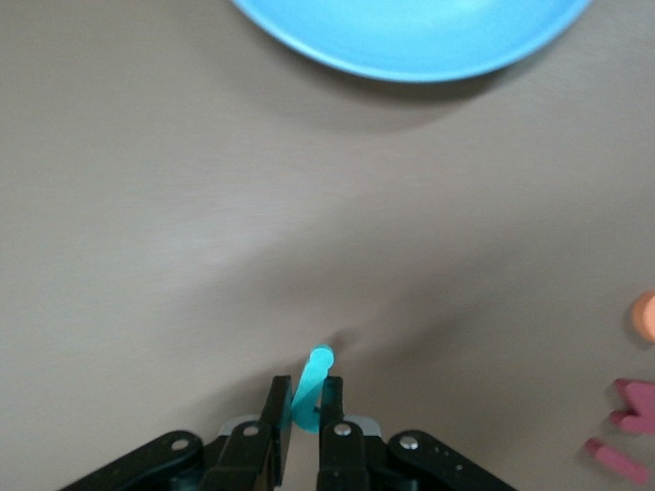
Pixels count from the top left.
1. is the teal hooked letter at x=308, y=394 more distant from the lens than pixel x=566, y=439
Write 1 for yes and 0 for no.
0
2. How much distance separates the camera from pixel x=473, y=316? Use a full sentence.
From the lens, pixel x=473, y=316 is about 197 mm away.
3. quick q: pixel x=598, y=434 under 430 mm from the cam? Write 1 for yes and 0 for no.
1
4. Which object, pixel x=307, y=380 or pixel x=517, y=213, has more distance to the camera? Use a full sentence.
Checking pixel x=307, y=380 against pixel x=517, y=213, the farther from the camera turns out to be pixel x=517, y=213.
5. Not the pixel distance, the real one: how far is the teal hooked letter at x=308, y=394 from pixel x=566, y=439? Use a full sentence.
The real-world distance between the teal hooked letter at x=308, y=394 and pixel x=566, y=439 is approximately 144 mm.
6. In this picture, how far from the camera is pixel x=144, y=164? Use a full sentence.
The estimated depth of pixel x=144, y=164 from the camera is 189 mm.
7. Pixel x=591, y=129 is less than 400 mm from camera, true? Write 1 for yes and 0 for no.
1
8. Distance, pixel x=144, y=164 to pixel x=473, y=316? Use a full sentence.
The estimated distance from pixel x=473, y=316 to pixel x=144, y=164 is 176 mm.
